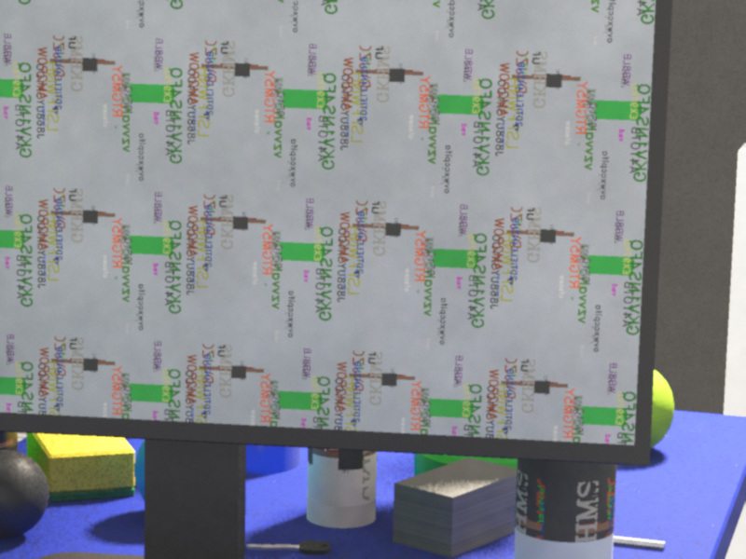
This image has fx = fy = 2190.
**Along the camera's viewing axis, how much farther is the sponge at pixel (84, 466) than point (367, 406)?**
0.26m.

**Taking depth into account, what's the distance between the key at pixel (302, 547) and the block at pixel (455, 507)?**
0.10m.

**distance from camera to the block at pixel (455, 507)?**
1.39m.

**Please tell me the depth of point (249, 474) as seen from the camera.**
1.56m.

